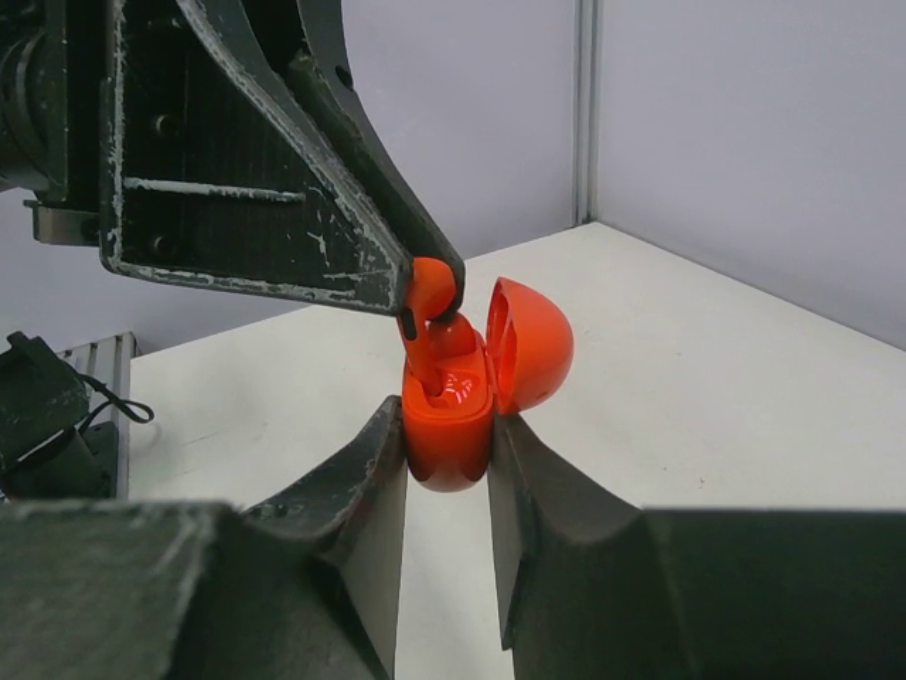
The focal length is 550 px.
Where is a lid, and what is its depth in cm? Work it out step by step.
Location: (530, 333)
Opposite edges: (518, 283), (541, 401)
Span in the image = sqrt((541 - 518)^2 + (401 - 283)^2) = 120 px
Physical span ≈ 2.8 cm
Depth = focal length * physical span / span in the image = 550 * 2.8 / 120 = 12.8 cm
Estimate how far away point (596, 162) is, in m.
0.895
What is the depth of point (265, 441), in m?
0.509
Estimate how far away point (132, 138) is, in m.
0.133
